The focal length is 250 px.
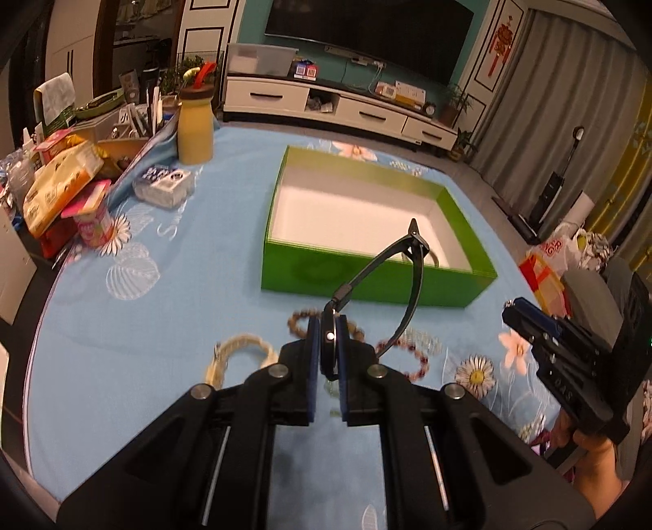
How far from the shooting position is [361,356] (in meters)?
0.088

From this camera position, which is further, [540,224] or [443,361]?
[540,224]

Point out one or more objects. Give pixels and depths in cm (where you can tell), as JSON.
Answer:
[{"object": "green box", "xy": [379, 281], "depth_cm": 24.8}, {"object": "tissue pack", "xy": [164, 185], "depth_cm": 28.0}, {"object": "black watch", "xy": [411, 265]}, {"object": "yellow bottle", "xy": [195, 126], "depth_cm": 33.6}]

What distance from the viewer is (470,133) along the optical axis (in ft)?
7.126

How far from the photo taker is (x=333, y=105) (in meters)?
1.678

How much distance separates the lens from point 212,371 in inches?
6.65

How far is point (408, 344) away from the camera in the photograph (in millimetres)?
251

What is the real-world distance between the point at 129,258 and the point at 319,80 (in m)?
1.935

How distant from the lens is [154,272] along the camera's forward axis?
0.229 meters

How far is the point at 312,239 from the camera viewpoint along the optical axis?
0.322 metres

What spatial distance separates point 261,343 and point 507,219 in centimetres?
228.7

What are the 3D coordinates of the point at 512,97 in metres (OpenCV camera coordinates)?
(1.957, -1.688, 1.647)

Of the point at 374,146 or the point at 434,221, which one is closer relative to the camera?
the point at 434,221

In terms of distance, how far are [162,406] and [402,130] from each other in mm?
2242

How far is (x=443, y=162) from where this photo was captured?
86.02 inches

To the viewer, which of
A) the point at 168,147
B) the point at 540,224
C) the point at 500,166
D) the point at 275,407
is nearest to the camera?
the point at 275,407

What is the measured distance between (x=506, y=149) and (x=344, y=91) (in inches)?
69.69

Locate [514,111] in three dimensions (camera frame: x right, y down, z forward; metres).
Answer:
(1.949, -1.520, 1.684)
